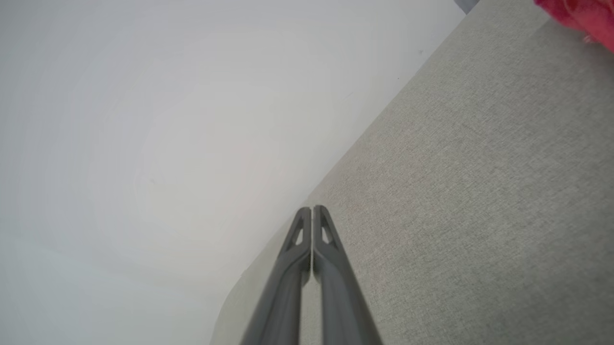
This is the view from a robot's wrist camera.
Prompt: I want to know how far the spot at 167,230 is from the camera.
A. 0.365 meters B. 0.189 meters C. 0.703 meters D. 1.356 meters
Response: C

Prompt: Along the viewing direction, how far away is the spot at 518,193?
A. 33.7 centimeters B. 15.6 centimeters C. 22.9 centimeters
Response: B

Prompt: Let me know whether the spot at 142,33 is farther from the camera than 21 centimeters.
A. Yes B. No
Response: A

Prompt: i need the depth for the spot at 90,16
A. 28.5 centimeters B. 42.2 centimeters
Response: B

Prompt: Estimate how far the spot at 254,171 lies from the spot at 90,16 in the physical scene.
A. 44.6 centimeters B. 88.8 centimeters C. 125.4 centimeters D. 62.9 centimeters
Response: A

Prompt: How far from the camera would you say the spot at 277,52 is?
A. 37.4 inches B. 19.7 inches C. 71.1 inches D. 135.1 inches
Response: B

